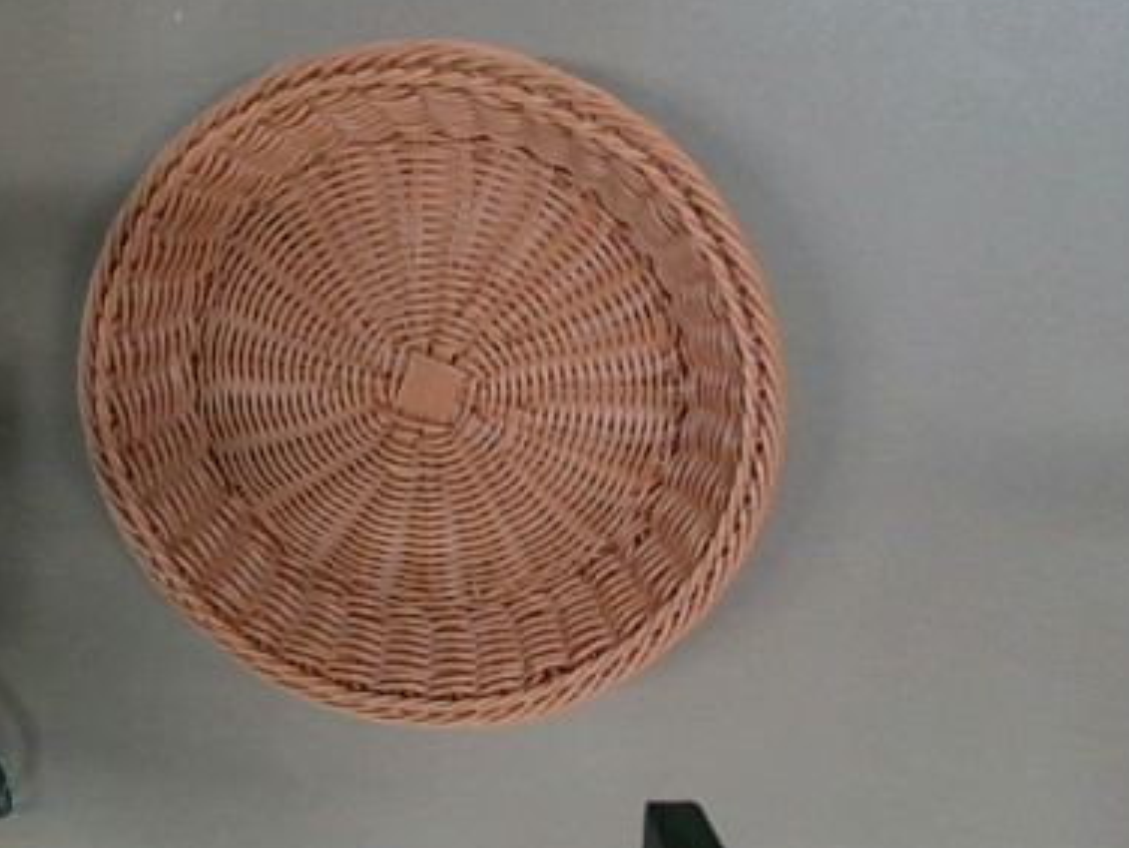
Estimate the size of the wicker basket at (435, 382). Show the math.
Real span ≈ 28.9 cm
Edge pixels: (82, 402), (779, 364)
Span in the image = √((779 - 82)² + (402 - 364)²) = 698 px
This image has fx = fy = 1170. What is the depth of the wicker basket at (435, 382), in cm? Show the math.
Distance = focal length · real span / span in the image = 1170 · 28.9 / 698 = 48.4 cm
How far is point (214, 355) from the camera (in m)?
0.524
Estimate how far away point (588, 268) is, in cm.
49.1
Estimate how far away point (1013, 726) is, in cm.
55.2
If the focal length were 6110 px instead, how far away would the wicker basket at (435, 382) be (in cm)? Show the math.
Distance = focal length · real span / span in the image = 6110 · 28.9 / 698 = 253.0 cm
